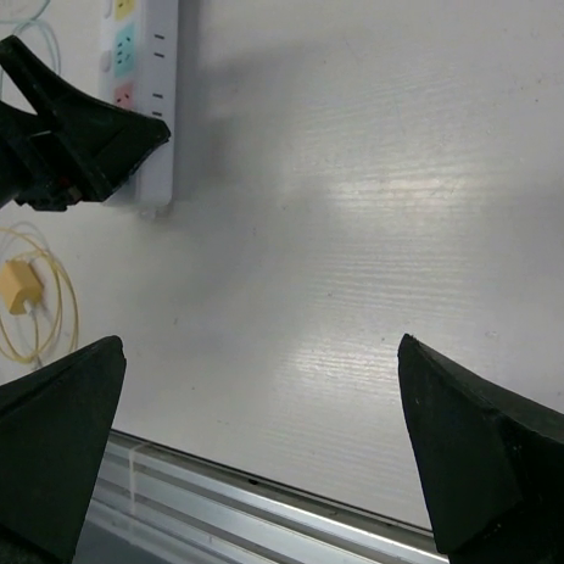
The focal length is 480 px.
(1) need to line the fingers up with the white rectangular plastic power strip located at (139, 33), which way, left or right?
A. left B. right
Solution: A.
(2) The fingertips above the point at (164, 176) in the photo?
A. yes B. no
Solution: B.
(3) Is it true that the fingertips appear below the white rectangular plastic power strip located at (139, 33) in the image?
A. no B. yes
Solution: B.
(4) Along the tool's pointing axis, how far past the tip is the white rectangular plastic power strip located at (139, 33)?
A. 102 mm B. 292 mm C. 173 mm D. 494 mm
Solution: B.
